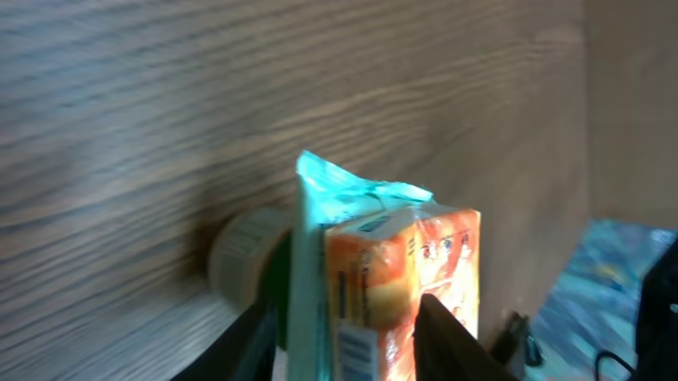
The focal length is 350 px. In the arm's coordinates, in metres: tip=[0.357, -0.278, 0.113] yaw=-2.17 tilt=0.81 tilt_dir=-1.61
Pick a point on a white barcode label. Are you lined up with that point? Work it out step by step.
White barcode label: at (356, 339)
Spot straight below the gripper: (188, 241)
Offset right in the image ~ 0.006 m
Offset up in the image ~ -0.009 m
Image right, in the arm's axes = (cos(yaw), sin(yaw)) = (cos(-2.17), sin(-2.17)) = (-0.564, -0.826)
Image up, in the arm's axes = (-sin(yaw), cos(yaw)) = (0.826, -0.564)
Move = offset right * image right + offset up * image up = 0.006 * (-0.564, -0.826) + (-0.009) * (0.826, -0.564) = (-0.011, 0.000) m
Goal = tip + move = (0.357, -0.278) + (-0.011, 0.000) = (0.346, -0.278) m
Distance to move = sqrt((-0.011)**2 + 0.000**2) = 0.011 m
Lined up (within 0.02 m)? 0.011 < 0.02, so yes
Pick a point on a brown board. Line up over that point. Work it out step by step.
Brown board: at (171, 95)
Spot straight below the gripper: (188, 241)
Offset right in the image ~ -0.009 m
Offset up in the image ~ 0.076 m
Image right, in the arm's axes = (cos(yaw), sin(yaw)) = (cos(-2.17), sin(-2.17)) = (-0.564, -0.826)
Image up, in the arm's axes = (-sin(yaw), cos(yaw)) = (0.826, -0.564)
Move = offset right * image right + offset up * image up = -0.009 * (-0.564, -0.826) + 0.076 * (0.826, -0.564) = (0.068, -0.035) m
Goal = tip + move = (0.357, -0.278) + (0.068, -0.035) = (0.425, -0.313) m
Distance to move = sqrt(0.068**2 + (-0.035)**2) = 0.076 m
Lined up before the move (within 0.02 m)? 0.076 >= 0.02, so no
